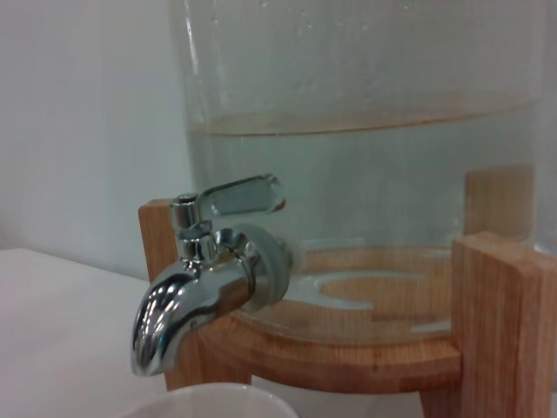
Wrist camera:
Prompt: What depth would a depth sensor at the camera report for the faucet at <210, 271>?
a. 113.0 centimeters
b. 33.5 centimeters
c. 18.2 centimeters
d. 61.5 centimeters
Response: c

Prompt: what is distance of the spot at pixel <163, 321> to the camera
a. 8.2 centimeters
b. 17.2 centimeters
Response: b

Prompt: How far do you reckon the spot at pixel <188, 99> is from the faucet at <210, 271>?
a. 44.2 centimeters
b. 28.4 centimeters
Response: b

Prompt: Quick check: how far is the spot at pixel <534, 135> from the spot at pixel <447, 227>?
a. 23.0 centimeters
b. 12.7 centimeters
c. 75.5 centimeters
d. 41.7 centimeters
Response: b

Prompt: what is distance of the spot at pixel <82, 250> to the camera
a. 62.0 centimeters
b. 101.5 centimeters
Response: a

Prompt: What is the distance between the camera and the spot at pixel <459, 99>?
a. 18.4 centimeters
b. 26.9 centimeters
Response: a

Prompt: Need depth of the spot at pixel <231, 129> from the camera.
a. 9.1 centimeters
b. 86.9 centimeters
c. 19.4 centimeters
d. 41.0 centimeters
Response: c

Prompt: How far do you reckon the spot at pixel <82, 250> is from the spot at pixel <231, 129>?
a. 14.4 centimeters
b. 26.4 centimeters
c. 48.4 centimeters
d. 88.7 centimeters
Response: c

